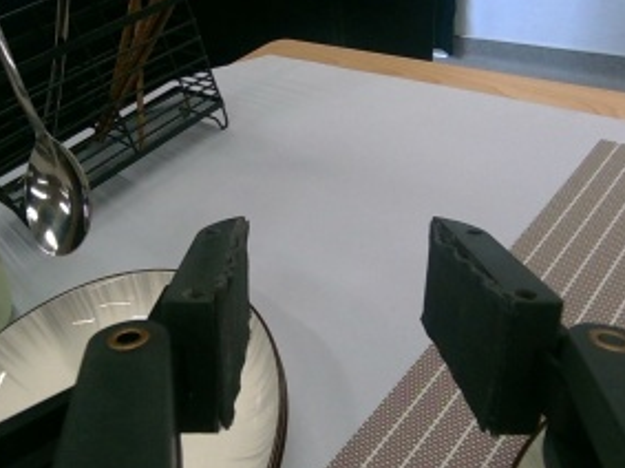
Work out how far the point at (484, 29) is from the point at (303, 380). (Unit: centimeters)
192.3 cm
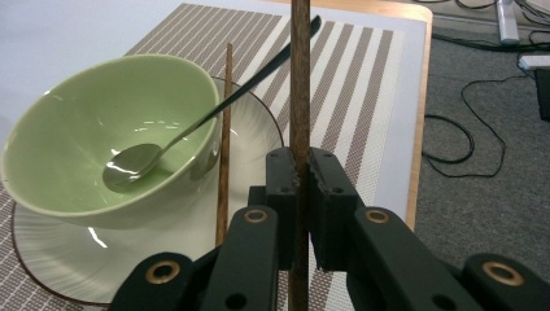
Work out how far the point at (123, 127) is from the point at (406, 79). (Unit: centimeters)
25.8 cm
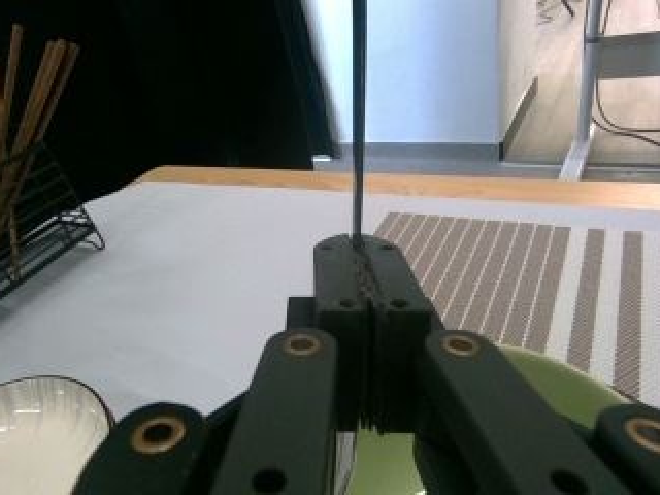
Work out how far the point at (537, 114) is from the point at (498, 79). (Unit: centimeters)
55.4 cm
